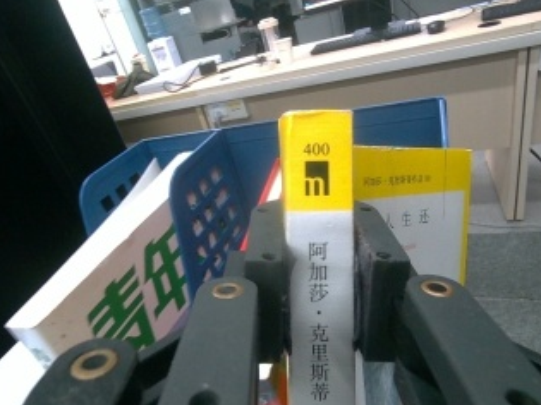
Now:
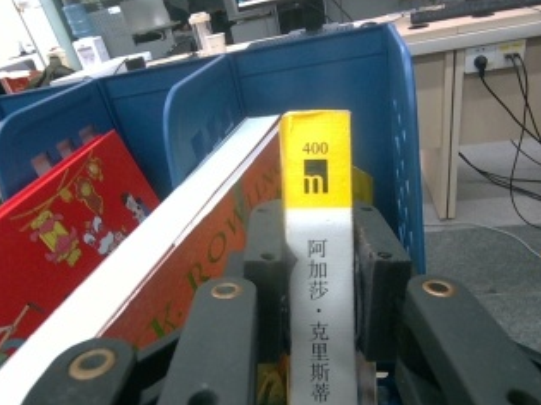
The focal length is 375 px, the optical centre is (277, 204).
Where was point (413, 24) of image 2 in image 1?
[483, 21]
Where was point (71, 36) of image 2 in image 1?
[146, 38]
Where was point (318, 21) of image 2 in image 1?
[384, 20]
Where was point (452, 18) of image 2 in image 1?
[528, 12]
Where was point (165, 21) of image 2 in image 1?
[231, 19]
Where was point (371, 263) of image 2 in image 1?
on the gripper
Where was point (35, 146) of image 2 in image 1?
[190, 187]
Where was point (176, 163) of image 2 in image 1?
hidden
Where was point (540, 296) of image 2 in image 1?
out of view
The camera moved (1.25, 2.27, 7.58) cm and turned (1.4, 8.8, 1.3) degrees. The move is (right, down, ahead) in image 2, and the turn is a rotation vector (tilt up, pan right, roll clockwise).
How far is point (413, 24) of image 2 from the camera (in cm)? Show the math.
Match in image 1: (483, 21)
Lens distortion: small
Without the rotation = (483, 21) rotated by (-1.4, -8.8, -1.3) degrees = (408, 40)
Parallax in y = 40 - 24 = 16 px
Pixels from centre = 40 - 204 = -164 px
Depth = (focal length * move down - pixels from centre * move ahead) / parallax = (375 * 2.27 - (-164) * 7.58) / 16 = (851.25 - (-1243.12)) / 16 = 2094.37 / 16 = 130.9 cm
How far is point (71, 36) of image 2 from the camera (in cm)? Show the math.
Match in image 1: (146, 38)
Lens distortion: small
Without the rotation = (146, 38) rotated by (-1.4, -8.8, -1.3) degrees = (75, 42)
Parallax in y = 42 - 36 = 6 px, too small to triangulate
Depth by eye ~ 430.4 cm
